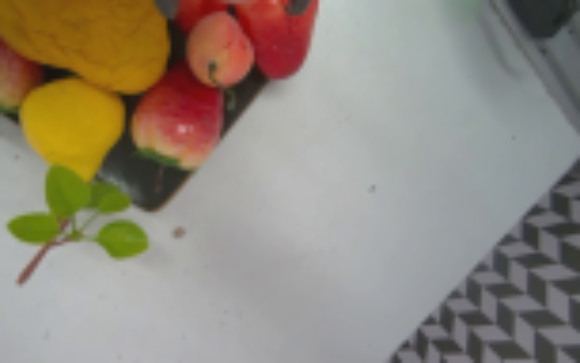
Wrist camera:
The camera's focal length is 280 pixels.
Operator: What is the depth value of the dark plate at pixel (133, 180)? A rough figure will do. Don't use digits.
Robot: Twenty-one centimetres
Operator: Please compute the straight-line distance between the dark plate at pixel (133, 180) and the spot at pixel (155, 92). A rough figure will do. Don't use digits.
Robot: Eight centimetres
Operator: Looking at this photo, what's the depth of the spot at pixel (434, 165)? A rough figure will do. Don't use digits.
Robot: Thirty-one centimetres
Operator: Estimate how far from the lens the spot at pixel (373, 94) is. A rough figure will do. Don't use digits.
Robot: Twenty-six centimetres
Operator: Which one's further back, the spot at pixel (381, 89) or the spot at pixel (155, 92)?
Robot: The spot at pixel (381, 89)
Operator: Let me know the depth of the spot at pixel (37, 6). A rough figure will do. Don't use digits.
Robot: Eleven centimetres
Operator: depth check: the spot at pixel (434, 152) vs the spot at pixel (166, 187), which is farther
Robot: The spot at pixel (434, 152)
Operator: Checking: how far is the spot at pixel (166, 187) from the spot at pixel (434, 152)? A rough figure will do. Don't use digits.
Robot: Twenty-six centimetres
